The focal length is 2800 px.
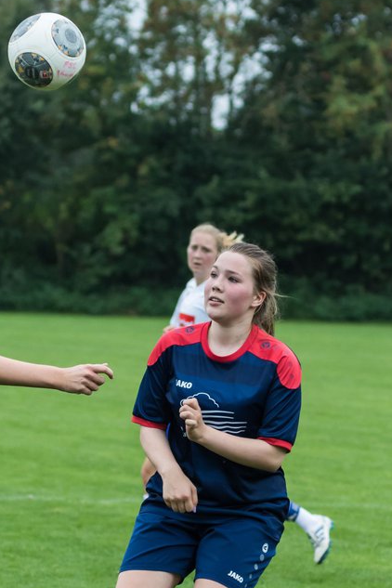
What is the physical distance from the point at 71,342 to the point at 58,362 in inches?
437

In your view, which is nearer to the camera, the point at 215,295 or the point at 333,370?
the point at 215,295

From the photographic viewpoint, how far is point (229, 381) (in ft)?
32.4

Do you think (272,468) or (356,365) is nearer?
(272,468)

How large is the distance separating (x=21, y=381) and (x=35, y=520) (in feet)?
40.5

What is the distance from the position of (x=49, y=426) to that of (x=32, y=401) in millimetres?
5342

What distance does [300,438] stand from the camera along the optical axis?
30.6 meters

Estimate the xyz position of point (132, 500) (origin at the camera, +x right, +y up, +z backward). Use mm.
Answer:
(-505, -1637, -22191)

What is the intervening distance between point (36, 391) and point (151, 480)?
2999cm

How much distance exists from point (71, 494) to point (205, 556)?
43.2 ft

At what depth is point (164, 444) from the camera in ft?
32.4

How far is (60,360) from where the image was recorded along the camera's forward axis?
47045 millimetres

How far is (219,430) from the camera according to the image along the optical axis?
9740 mm

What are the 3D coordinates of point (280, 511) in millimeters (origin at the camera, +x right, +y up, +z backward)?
(300, -774, -9957)

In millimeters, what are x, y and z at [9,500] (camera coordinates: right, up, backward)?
(-1462, -1618, -21923)

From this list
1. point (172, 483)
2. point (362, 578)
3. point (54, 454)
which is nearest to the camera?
point (172, 483)

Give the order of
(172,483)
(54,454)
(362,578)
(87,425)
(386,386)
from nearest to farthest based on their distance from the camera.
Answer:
(172,483)
(362,578)
(54,454)
(87,425)
(386,386)

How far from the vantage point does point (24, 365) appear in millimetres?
7945

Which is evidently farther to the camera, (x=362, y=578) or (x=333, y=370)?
(x=333, y=370)

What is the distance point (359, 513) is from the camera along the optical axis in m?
21.6

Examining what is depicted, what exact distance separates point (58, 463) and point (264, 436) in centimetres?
1664

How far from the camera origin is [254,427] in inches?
387

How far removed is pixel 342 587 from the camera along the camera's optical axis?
16.3 metres
